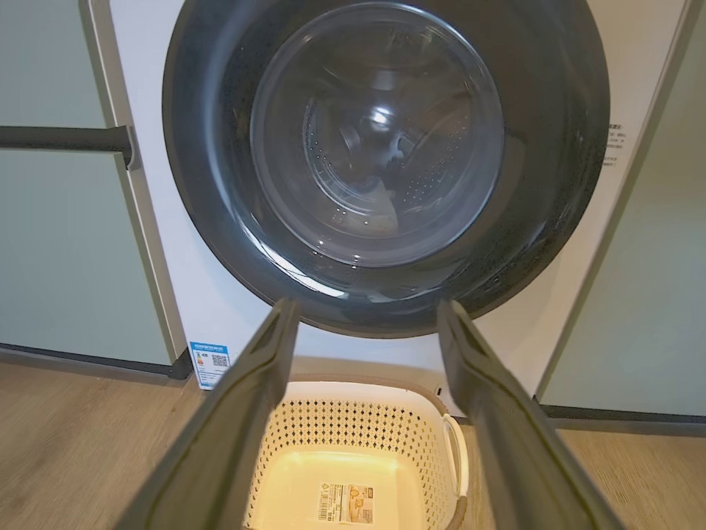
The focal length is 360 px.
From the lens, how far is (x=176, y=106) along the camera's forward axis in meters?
0.392

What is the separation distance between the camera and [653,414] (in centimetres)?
59.8

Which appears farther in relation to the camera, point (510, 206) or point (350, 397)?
point (350, 397)

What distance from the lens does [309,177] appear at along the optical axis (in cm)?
47.0

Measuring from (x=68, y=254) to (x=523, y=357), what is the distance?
0.730 m

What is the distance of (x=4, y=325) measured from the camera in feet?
2.243

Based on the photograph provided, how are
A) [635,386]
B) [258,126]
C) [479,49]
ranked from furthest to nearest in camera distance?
[635,386] > [258,126] > [479,49]

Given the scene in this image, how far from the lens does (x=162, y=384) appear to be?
0.750m

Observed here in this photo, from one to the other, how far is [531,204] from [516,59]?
149 millimetres

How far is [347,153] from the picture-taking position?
17.66 inches

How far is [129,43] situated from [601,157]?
51.7 centimetres

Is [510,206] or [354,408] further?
[354,408]

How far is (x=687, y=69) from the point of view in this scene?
0.333m

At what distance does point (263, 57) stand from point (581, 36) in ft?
1.029

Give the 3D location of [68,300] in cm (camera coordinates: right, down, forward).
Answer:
(-48.8, 6.2, 62.0)

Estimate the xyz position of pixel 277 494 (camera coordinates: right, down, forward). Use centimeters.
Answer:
(-11.5, 34.9, 55.2)

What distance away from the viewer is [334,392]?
568mm

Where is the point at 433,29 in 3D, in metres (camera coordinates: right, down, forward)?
(0.080, -0.235, 0.346)

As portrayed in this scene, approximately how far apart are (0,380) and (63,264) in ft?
1.424

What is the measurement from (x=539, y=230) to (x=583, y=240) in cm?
9.2

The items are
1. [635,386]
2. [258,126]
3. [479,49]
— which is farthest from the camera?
[635,386]

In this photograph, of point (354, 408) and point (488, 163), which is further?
point (354, 408)

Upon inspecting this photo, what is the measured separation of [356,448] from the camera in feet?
1.976
